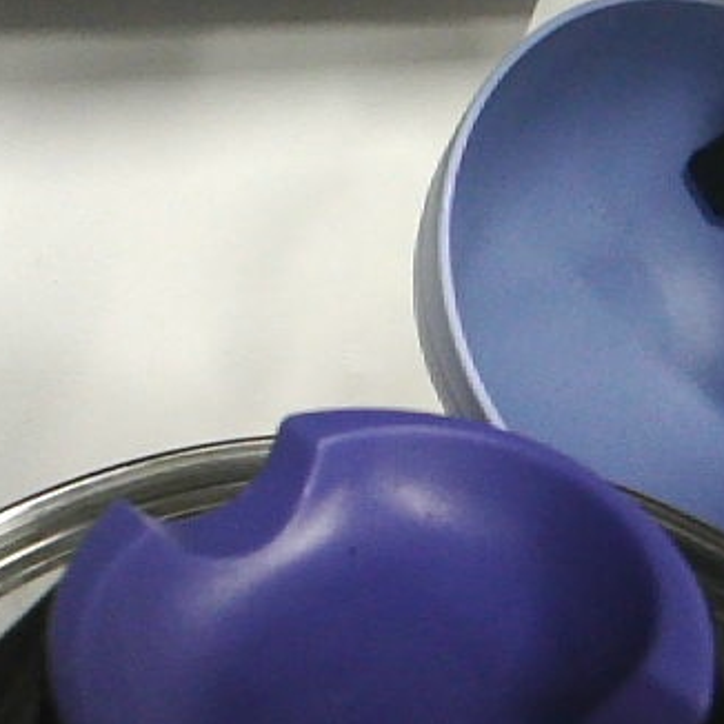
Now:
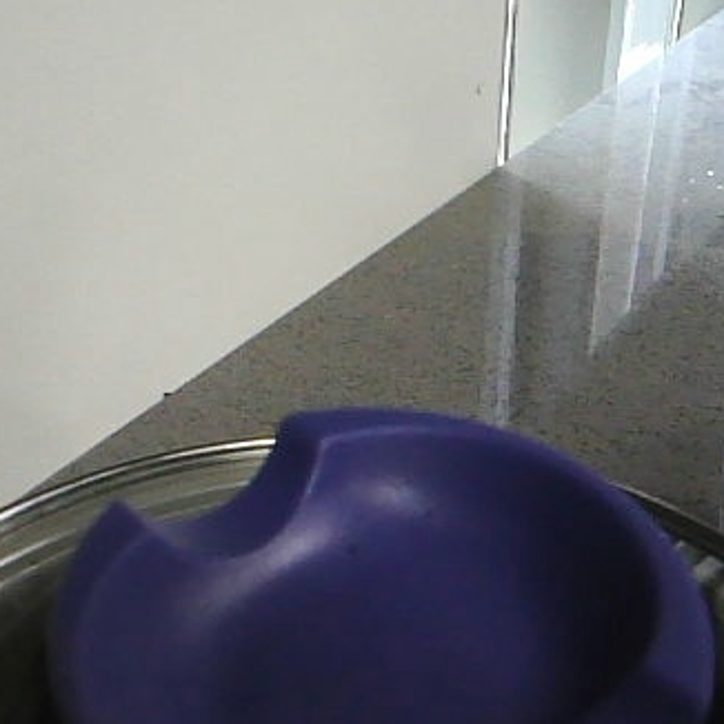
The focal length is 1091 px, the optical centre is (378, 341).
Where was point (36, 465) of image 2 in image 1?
hidden
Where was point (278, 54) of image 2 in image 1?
hidden
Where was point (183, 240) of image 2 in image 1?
hidden
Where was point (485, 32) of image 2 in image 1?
out of view
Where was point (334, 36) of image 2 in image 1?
out of view
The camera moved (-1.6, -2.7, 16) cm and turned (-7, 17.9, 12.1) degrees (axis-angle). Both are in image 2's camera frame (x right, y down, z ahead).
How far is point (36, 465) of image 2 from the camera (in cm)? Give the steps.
Same point in image 1: hidden, so can't triangulate
Depth by eye ≈ 46.2 cm
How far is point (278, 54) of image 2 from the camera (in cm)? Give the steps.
Same point in image 1: hidden, so can't triangulate
Depth by eye ≈ 53.2 cm
